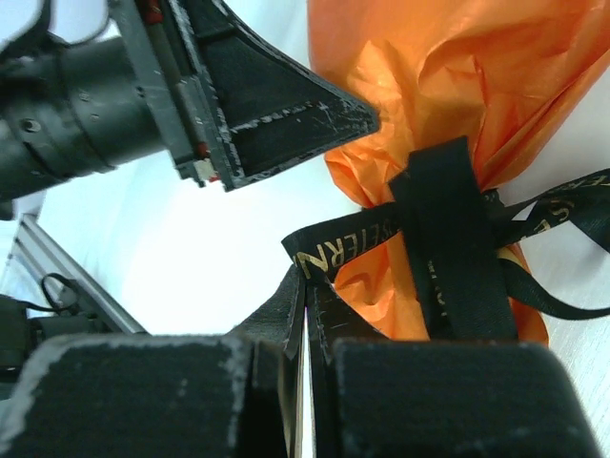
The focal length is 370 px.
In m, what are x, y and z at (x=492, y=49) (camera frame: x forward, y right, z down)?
(0.179, 0.089, -0.084)

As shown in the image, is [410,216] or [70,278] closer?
[410,216]

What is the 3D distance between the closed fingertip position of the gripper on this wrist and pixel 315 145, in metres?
0.066

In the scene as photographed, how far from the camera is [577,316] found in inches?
7.39

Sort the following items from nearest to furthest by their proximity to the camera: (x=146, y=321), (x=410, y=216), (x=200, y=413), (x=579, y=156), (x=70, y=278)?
1. (x=200, y=413)
2. (x=410, y=216)
3. (x=579, y=156)
4. (x=146, y=321)
5. (x=70, y=278)

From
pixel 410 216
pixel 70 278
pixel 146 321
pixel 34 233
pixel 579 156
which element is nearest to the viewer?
pixel 410 216

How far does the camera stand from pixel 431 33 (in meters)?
0.179

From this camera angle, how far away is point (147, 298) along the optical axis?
1.288 feet

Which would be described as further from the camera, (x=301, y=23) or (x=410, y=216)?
(x=301, y=23)

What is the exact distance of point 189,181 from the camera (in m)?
0.382

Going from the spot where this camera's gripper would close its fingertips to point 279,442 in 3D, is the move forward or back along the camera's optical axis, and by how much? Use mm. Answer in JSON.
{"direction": "back", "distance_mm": 96}

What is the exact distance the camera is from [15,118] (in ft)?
0.522

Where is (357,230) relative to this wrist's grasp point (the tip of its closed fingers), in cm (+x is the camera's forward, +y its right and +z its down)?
(0.3, 2.1, -1.4)

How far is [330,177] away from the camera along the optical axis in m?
0.290

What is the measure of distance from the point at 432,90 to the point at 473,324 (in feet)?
0.376

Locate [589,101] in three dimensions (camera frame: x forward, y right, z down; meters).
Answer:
(0.205, 0.155, -0.067)

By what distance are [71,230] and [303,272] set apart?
50.2 cm

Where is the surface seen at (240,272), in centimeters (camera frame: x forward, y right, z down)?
(32.8, -5.9, 4.2)

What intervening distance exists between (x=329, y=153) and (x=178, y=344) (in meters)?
0.217

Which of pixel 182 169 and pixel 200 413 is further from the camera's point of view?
pixel 182 169

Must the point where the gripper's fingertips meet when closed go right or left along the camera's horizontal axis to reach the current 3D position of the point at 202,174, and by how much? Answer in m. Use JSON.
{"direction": "left", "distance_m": 0.049}

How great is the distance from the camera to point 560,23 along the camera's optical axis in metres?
0.169

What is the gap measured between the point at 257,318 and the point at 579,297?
0.188 metres

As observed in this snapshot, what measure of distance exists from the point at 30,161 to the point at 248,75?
0.104m

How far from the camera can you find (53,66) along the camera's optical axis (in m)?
0.162

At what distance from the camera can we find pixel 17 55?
0.157 meters

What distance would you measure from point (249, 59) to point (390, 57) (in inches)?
2.94
